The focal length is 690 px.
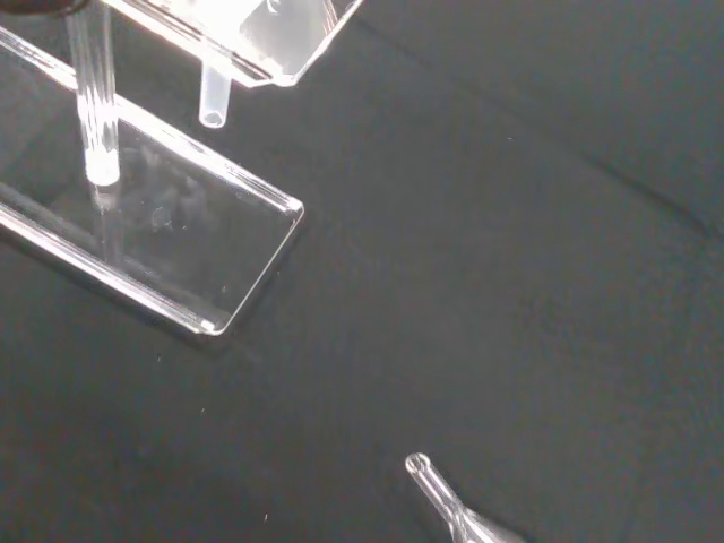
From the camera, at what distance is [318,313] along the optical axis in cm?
38.1

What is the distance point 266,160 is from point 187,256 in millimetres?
81

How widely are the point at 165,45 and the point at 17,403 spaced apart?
232 millimetres

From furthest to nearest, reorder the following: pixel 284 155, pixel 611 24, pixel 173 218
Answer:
pixel 611 24 → pixel 284 155 → pixel 173 218

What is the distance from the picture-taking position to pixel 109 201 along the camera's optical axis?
37.4 cm

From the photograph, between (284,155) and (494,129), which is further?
(494,129)

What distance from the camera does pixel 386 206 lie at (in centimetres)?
42.6

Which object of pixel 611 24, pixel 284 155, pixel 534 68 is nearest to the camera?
pixel 284 155

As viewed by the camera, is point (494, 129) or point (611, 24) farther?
point (611, 24)

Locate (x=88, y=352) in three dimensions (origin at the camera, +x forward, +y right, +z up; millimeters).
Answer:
(338, -134, -39)

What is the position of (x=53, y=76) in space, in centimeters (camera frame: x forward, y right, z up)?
(39.8, -17.8, 11.2)

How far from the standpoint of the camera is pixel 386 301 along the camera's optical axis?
397 millimetres

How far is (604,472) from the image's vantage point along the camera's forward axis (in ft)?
1.275

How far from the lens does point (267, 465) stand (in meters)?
0.338

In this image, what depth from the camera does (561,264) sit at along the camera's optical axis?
444mm

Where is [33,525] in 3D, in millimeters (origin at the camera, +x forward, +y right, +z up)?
(300, -143, -109)

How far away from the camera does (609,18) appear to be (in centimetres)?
56.9

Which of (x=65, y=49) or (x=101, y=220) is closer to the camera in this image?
(x=101, y=220)

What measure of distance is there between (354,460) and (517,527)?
0.302 ft

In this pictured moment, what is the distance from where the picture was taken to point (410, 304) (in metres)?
0.400

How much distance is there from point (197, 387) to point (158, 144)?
146 mm

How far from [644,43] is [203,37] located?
0.469 m

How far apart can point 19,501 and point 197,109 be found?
0.770ft
